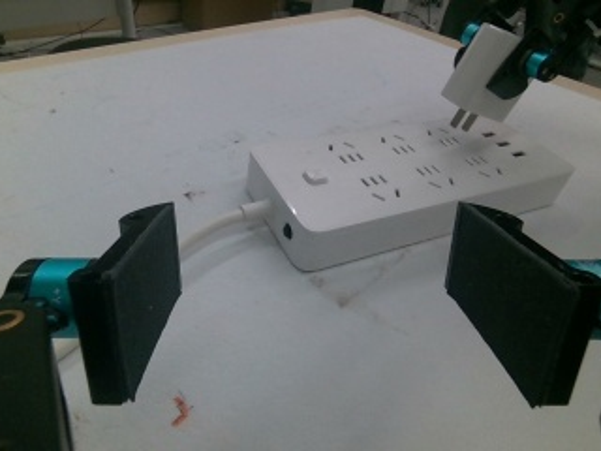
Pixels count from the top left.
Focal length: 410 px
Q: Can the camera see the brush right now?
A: no
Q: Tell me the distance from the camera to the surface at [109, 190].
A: approximately 24.8 cm
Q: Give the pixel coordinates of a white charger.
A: [481, 74]
